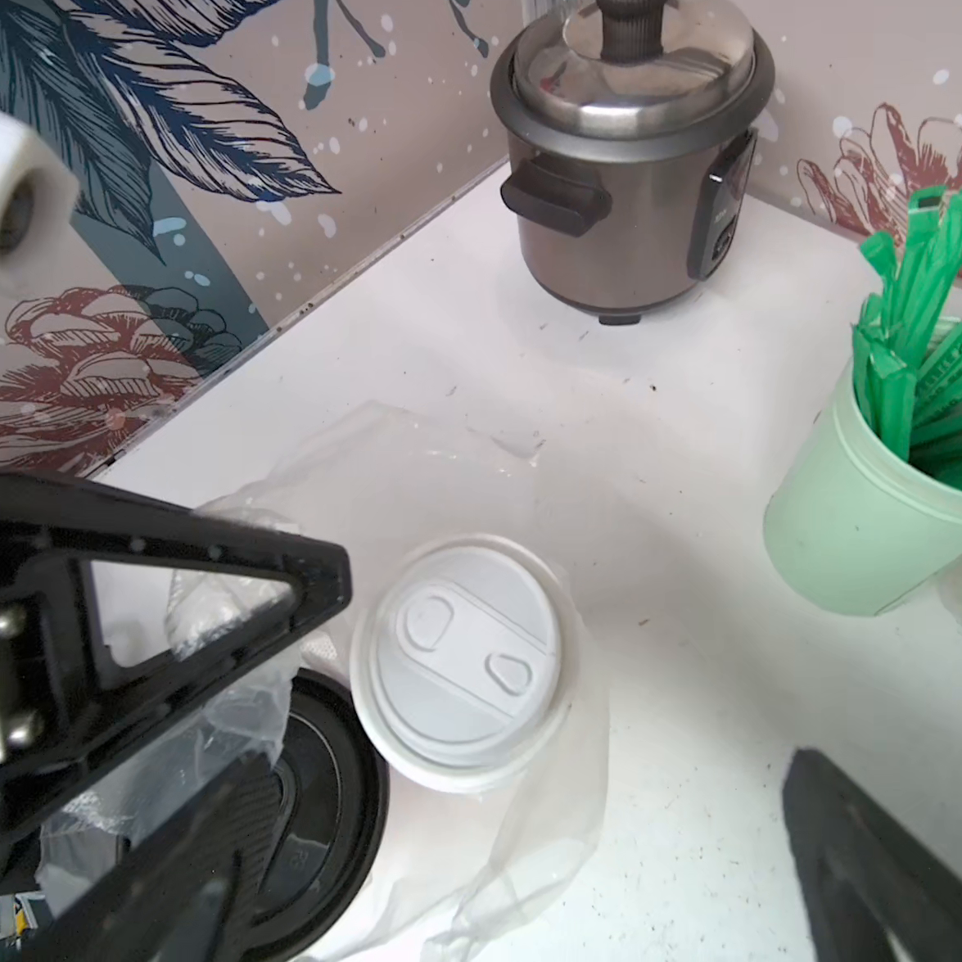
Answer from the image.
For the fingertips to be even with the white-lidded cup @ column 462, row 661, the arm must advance 90 mm.
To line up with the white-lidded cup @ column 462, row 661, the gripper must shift left.
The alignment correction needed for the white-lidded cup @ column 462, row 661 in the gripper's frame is 26 mm left and 64 mm down.
